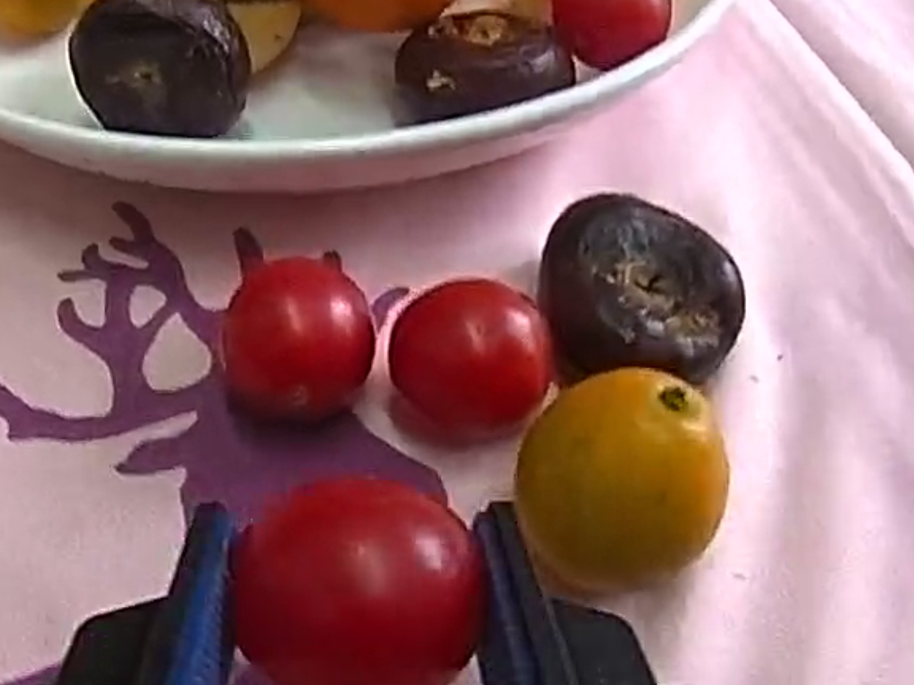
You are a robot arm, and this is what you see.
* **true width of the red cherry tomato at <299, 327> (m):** 0.03
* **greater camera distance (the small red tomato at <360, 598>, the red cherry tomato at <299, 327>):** red cherry tomato
